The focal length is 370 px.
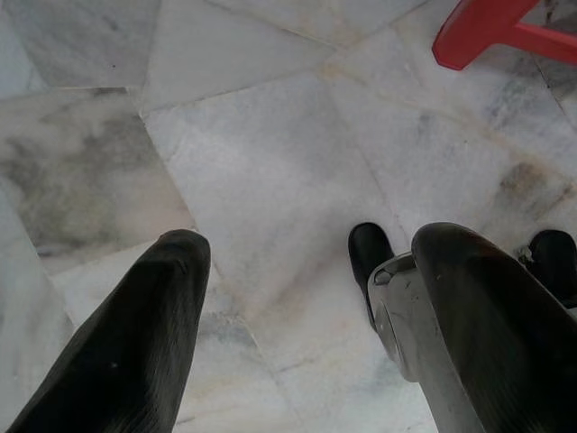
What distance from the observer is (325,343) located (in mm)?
644

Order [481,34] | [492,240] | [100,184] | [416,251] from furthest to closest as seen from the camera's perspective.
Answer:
[100,184]
[492,240]
[481,34]
[416,251]

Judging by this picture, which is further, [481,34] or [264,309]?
[264,309]

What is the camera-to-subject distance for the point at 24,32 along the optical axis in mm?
691

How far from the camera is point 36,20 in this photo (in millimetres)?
688

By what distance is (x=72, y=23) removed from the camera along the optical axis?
2.226ft

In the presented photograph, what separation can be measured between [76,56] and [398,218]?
65.8cm

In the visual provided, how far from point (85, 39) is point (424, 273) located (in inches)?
31.02

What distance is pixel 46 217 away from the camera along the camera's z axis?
0.693 meters

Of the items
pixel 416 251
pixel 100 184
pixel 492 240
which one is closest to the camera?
pixel 416 251

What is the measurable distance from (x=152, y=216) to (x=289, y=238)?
0.253 metres

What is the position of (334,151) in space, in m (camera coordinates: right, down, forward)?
(0.075, -0.112, 0.636)

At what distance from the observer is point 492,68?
61.2 cm

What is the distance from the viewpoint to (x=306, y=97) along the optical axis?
637 mm

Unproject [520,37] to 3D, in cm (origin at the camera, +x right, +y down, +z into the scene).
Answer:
(30.9, -24.1, 49.3)

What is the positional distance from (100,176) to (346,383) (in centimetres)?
58.2

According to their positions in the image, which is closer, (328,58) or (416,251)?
(416,251)

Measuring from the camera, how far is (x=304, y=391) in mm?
650

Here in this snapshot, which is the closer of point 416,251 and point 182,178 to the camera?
point 416,251

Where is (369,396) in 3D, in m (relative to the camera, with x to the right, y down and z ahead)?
(0.135, 0.315, 0.639)

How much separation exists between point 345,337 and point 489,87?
490mm

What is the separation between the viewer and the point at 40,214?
27.35 inches

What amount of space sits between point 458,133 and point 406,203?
0.146m
